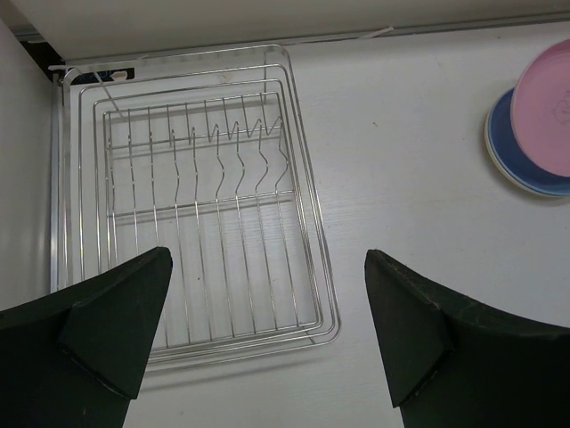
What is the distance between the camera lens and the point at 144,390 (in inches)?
18.72

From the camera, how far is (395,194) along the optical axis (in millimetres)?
556

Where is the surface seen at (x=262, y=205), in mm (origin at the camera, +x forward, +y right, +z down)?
(544, -25, -18)

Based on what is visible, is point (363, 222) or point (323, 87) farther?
point (323, 87)

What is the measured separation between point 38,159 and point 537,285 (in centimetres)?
79.5

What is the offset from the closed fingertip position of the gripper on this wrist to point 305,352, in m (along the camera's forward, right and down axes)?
(0.345, 0.043, 0.175)

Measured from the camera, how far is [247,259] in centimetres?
52.3

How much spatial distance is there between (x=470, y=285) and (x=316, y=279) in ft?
0.769

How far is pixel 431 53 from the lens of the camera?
2.042 ft

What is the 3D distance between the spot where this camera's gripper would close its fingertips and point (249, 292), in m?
0.376

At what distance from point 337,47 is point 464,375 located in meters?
0.648

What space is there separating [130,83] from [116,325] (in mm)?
586

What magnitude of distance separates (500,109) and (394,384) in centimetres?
59.7

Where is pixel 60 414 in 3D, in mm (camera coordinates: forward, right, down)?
(80, -50, 45)

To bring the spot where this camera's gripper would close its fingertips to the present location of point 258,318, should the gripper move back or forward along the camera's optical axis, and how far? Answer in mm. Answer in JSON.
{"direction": "forward", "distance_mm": 354}

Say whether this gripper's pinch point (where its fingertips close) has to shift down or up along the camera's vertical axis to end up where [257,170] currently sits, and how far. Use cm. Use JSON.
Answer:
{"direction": "up", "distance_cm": 9.1}

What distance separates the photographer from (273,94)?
1.940ft

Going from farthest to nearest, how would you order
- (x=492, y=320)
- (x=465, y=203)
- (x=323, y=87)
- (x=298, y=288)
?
1. (x=323, y=87)
2. (x=465, y=203)
3. (x=298, y=288)
4. (x=492, y=320)

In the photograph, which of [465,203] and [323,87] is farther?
[323,87]

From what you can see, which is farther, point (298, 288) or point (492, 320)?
point (298, 288)

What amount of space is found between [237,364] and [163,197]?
0.889ft

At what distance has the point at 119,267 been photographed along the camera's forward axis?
0.116 metres

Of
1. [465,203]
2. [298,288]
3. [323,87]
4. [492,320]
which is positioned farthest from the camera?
[323,87]

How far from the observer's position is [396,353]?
0.108 metres

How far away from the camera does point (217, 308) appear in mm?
505

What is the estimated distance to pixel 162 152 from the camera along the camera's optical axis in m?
0.561

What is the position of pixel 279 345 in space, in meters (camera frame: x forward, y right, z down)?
(0.496, 0.001, 0.182)
